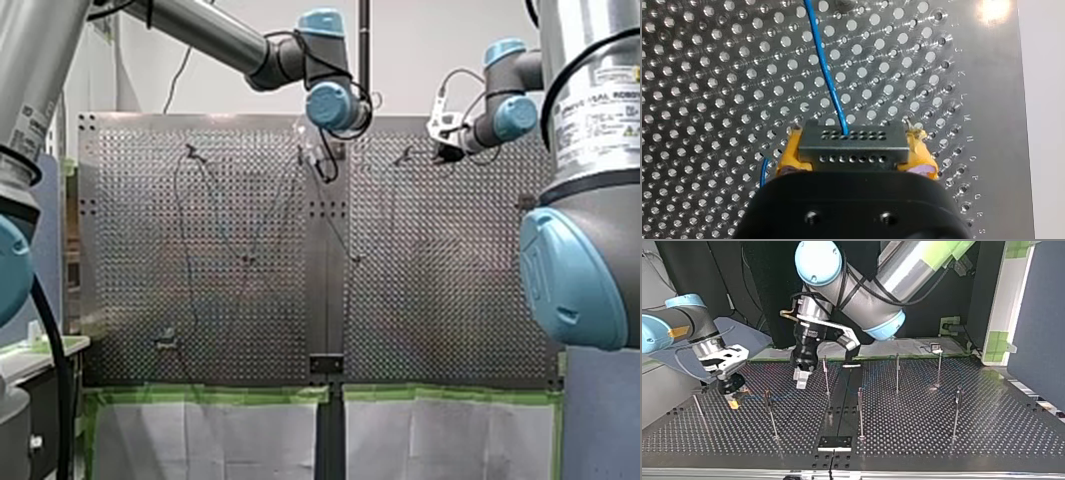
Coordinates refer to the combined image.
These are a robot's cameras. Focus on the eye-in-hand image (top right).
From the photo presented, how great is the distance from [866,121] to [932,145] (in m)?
0.067

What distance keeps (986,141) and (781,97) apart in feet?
0.638

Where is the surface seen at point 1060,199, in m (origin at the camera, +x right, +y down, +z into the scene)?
(0.200, 0.074, 0.287)

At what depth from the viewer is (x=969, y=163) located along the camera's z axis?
282 mm

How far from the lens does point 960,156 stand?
0.281m

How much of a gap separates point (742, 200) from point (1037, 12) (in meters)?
0.328

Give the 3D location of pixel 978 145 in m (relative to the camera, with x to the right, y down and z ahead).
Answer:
(0.116, 0.020, 0.276)

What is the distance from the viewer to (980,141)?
27.4 centimetres

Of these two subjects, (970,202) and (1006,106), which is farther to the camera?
(970,202)

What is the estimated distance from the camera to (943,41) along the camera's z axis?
254 mm

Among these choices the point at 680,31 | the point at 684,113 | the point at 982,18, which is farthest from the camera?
the point at 684,113

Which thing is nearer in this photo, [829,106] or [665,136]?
[829,106]

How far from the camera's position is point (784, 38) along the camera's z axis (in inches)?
10.45

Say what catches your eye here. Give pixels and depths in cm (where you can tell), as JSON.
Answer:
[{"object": "perforated table", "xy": [717, 75], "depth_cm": 28.2}, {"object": "grey connector", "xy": [851, 151], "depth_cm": 12.1}, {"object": "blue cable", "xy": [827, 75]}]

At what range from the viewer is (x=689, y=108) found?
0.971 ft

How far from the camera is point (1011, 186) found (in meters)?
0.285

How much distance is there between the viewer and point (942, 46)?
25.4 cm

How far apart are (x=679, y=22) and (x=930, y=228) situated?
0.955 feet
